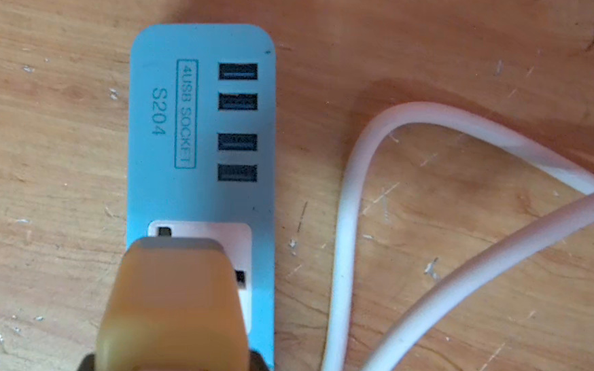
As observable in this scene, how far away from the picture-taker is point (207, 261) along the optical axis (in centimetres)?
9.8

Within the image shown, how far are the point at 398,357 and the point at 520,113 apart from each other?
98 millimetres

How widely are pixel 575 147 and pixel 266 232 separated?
0.411 ft

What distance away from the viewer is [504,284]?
20.4 centimetres

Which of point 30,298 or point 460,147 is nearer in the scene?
point 30,298

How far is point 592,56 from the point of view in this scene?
0.204 m

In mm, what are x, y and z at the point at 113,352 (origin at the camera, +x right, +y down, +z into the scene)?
(-31, 26, 76)

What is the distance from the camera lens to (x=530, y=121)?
0.202m

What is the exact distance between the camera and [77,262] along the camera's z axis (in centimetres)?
17.2

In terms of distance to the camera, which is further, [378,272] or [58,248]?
[378,272]

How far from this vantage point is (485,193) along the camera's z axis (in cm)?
20.0

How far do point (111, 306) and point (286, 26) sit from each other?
0.435 ft

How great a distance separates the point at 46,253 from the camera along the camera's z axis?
0.169 meters

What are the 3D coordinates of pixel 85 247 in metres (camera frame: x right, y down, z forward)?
(-0.085, 0.024, 0.172)

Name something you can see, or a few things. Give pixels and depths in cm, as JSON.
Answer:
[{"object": "blue power strip", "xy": [202, 116], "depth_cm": 14.8}, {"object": "yellow adapter", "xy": [171, 306], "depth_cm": 8.0}]

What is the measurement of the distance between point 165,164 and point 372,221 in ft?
0.279

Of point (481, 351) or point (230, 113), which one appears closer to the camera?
point (230, 113)

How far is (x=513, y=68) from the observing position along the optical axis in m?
0.199
